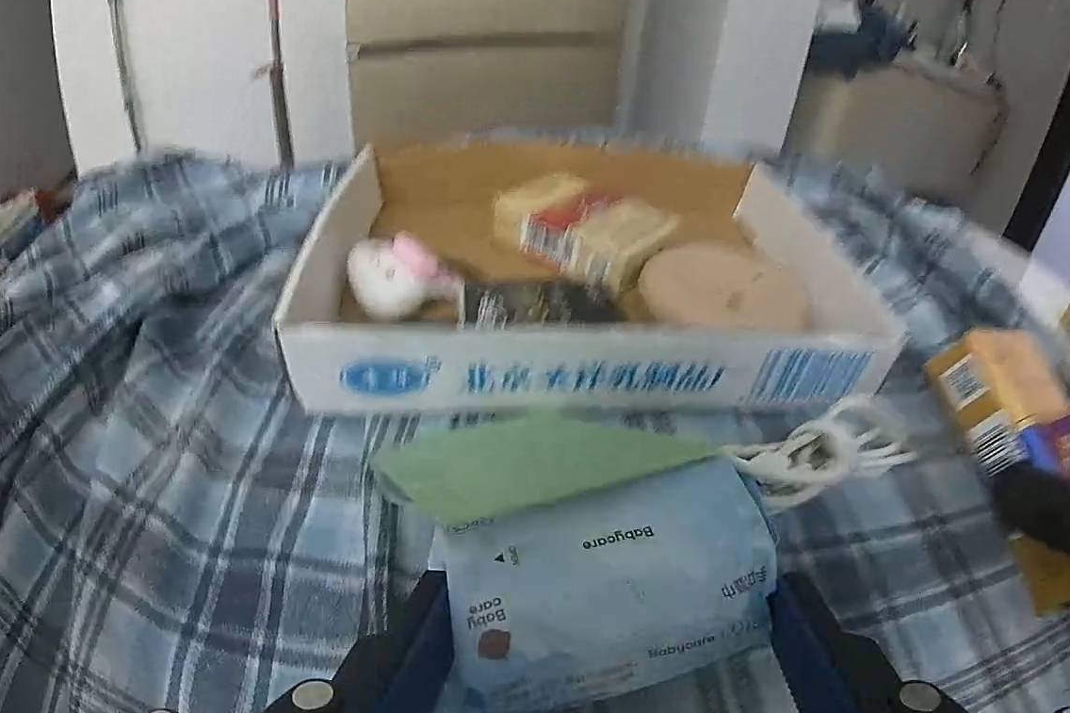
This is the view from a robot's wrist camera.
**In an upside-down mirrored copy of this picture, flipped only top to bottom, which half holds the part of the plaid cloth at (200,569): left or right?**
left

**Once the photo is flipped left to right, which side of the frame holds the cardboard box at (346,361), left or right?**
right

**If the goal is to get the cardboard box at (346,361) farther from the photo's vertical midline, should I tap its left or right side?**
right

